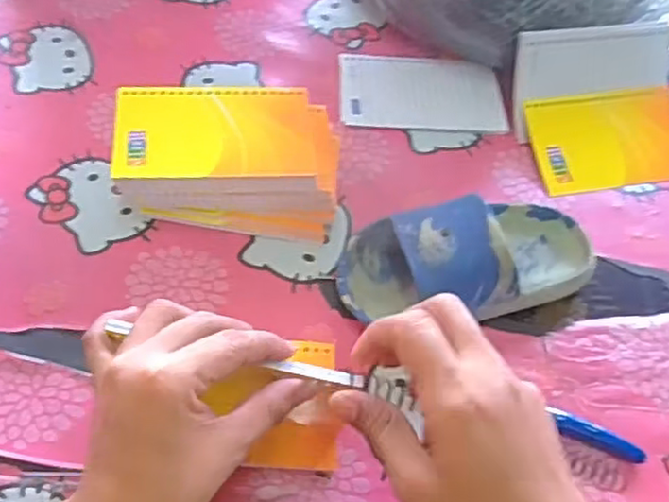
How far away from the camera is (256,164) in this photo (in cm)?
43.6

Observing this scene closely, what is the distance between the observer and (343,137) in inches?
21.04

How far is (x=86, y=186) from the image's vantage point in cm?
47.4

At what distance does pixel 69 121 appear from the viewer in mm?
503

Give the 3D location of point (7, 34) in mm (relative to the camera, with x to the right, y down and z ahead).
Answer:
(-278, -184, 548)

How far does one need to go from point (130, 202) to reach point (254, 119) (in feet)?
0.352

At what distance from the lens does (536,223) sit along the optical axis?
0.501m

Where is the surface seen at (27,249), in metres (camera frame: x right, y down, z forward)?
(-0.210, -0.001, 0.441)

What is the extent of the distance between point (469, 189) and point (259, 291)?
7.43 inches

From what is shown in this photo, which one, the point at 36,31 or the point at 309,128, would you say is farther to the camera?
the point at 36,31

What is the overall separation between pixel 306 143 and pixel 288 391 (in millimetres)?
199

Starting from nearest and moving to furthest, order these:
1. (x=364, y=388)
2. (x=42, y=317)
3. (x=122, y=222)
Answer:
(x=364, y=388), (x=42, y=317), (x=122, y=222)

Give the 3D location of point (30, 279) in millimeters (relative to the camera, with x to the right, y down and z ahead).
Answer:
(-202, 19, 428)

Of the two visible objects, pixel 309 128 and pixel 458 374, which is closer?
pixel 458 374

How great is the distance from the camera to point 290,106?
476 mm

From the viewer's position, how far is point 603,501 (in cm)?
40.7

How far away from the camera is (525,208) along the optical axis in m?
0.499

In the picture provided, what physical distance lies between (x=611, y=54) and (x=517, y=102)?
83mm

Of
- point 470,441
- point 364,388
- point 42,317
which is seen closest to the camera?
point 470,441

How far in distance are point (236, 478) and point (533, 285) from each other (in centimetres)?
23.0

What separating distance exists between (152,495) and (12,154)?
0.318m

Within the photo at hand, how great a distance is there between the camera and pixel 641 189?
0.553 meters

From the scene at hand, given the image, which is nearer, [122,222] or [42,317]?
[42,317]
